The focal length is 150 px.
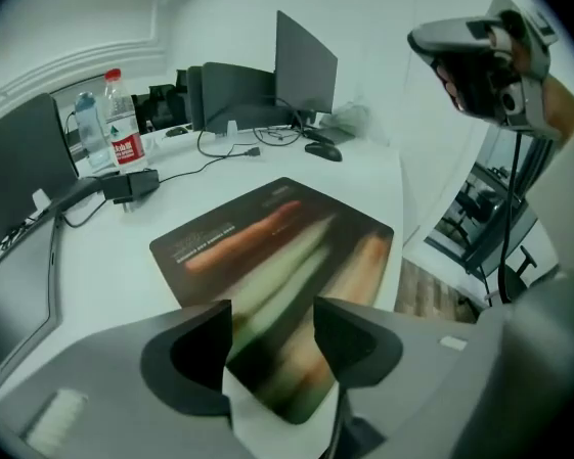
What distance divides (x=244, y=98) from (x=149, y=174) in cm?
47.9

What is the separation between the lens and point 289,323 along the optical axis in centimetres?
10.4

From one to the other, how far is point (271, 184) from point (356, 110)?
92.3 centimetres

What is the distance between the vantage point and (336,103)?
955 millimetres

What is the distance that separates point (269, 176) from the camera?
0.270 m

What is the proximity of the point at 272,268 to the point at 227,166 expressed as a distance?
249 mm

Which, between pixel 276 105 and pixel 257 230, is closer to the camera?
pixel 257 230

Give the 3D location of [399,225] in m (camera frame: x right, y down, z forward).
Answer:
(0.172, -0.005, 0.210)

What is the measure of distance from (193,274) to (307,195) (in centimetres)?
18.6

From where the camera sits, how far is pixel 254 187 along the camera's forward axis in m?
0.232

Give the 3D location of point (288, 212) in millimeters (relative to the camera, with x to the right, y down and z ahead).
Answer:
(1, -22, 197)

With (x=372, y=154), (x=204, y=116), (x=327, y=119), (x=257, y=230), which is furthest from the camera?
(x=327, y=119)

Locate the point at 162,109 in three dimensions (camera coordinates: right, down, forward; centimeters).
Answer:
(-125.0, -123.7, 102.2)

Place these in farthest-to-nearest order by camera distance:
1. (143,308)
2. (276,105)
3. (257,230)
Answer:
(276,105)
(257,230)
(143,308)

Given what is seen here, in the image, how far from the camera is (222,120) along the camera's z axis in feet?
1.410

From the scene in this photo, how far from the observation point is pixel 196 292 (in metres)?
0.107

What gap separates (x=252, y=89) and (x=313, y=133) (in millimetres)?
294

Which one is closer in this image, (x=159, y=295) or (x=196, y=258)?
(x=159, y=295)

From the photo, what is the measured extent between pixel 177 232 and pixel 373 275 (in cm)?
21.3

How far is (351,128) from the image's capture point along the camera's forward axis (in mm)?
807

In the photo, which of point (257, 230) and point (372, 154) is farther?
point (372, 154)

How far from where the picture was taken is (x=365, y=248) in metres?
0.167

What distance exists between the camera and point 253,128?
0.561 meters
